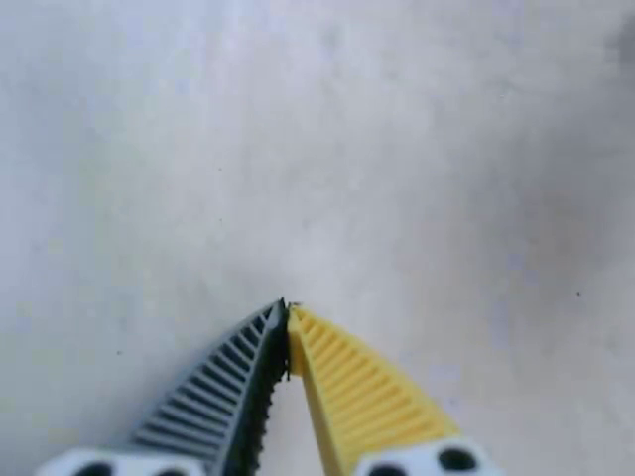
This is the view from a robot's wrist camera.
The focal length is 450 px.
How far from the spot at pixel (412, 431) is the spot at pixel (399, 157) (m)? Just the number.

0.098

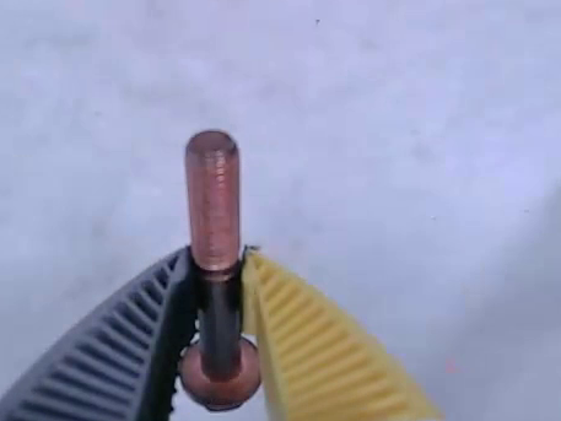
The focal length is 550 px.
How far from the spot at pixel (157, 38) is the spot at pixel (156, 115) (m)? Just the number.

0.024

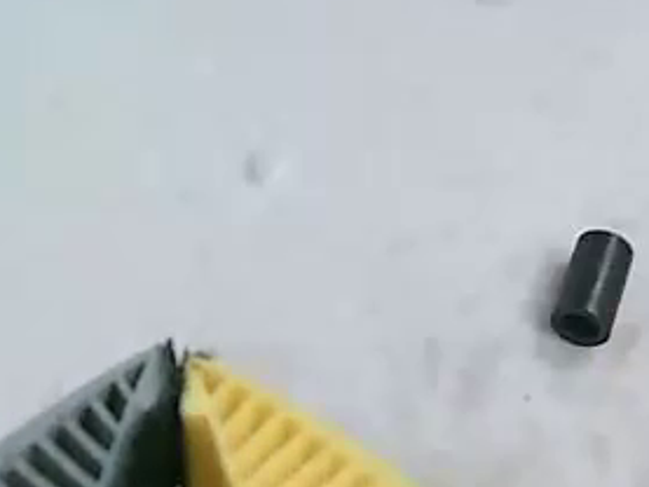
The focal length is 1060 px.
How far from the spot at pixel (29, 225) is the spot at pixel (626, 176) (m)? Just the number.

0.203

